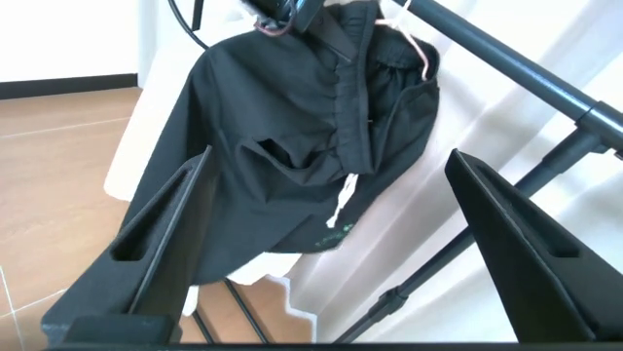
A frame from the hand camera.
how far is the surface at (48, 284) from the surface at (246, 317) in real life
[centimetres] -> 69.5 centimetres
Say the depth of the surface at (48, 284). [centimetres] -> 105.8 centimetres
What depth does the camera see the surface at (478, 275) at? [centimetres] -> 70.0 centimetres
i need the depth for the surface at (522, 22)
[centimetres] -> 48.7 centimetres
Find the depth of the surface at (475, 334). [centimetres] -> 70.4 centimetres
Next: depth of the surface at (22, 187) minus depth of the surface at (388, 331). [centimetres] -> 23.8 centimetres
